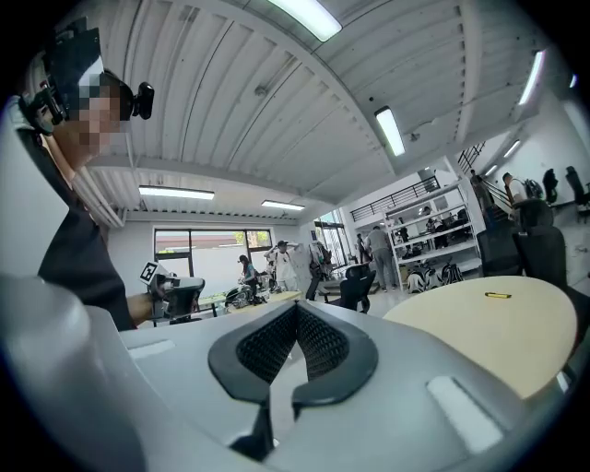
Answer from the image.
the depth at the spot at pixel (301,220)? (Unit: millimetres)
About 5284 millimetres.
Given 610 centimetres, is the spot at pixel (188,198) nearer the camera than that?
Yes.
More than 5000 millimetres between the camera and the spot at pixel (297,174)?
No.
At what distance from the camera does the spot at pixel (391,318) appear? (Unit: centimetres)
About 66.6 centimetres.
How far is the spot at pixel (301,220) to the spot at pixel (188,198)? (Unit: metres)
About 3.762 metres.
